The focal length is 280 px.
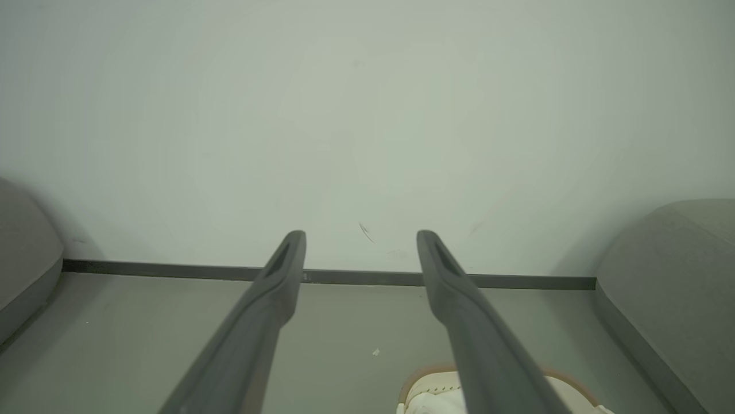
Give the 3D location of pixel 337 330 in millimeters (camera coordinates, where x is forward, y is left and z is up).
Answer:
(612, 69, -239)

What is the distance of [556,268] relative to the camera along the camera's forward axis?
28.19 inches

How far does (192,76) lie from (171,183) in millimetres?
253

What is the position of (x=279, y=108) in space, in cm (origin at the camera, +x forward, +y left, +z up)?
(52.2, 16.7, 21.2)

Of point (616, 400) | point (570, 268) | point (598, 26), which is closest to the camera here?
point (598, 26)

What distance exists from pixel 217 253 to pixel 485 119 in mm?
710

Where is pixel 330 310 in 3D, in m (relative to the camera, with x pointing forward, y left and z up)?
(0.655, 0.090, -0.209)

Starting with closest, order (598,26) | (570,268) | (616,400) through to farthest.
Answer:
(598,26)
(616,400)
(570,268)

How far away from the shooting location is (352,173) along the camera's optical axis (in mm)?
590

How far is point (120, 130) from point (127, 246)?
34.1cm

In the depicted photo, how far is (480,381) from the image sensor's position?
7.5 centimetres

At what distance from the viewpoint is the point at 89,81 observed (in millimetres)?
501

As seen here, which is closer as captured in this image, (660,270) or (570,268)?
(660,270)

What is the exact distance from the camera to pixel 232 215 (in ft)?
2.176

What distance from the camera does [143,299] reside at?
65.3 cm

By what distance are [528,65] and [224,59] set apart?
0.524 meters

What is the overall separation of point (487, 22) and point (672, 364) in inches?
25.62

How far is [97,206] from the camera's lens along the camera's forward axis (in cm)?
66.5

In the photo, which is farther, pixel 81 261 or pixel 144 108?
pixel 81 261

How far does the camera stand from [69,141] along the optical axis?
57.0 cm

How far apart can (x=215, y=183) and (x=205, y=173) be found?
0.028m

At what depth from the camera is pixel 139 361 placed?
52.0 cm
